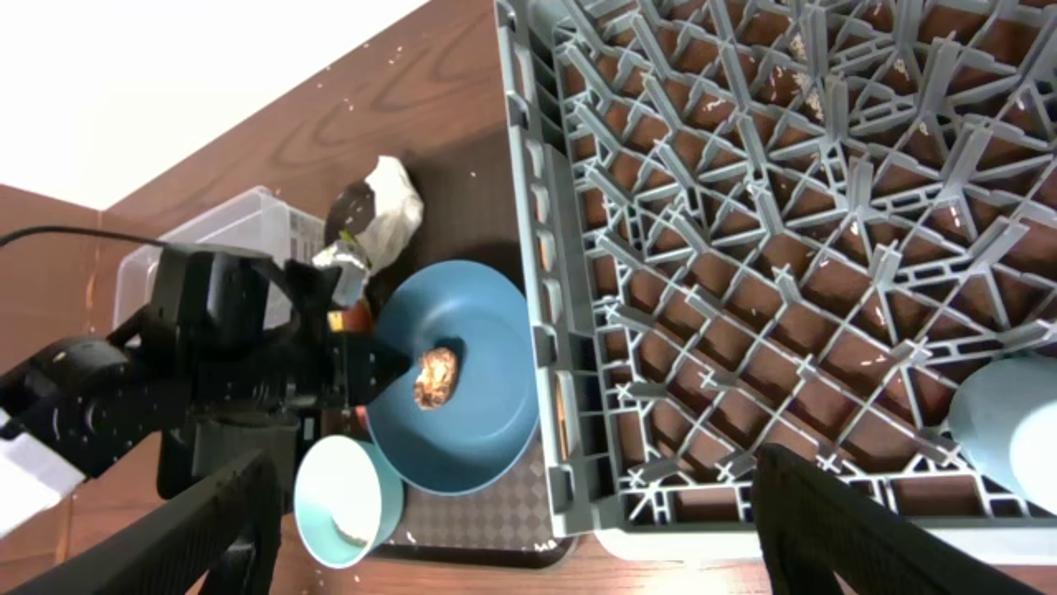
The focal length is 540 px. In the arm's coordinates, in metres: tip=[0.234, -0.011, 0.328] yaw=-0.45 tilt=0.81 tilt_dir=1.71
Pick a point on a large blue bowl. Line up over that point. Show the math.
Large blue bowl: pixel (456, 308)
Spot straight below the gripper: (761, 434)
Offset right in the image ≈ -0.269 m
Offset up in the image ≈ 0.114 m
Image right, in the arm's axes = (cos(yaw), sin(yaw)) = (cos(-0.45), sin(-0.45)) = (0.900, -0.435)
Image up, in the arm's axes = (-sin(yaw), cos(yaw)) = (0.435, 0.900)
Move = offset right × image right + offset up × image up = -0.269 × (0.900, -0.435) + 0.114 × (0.435, 0.900) = (-0.193, 0.220) m
Target = tip + move = (0.234, -0.011) + (-0.193, 0.220) = (0.041, 0.209) m
Length of the move = √((-0.193)² + 0.220²) = 0.293 m
Lined up already (within 0.02 m)? 0.293 ≥ 0.02, so no
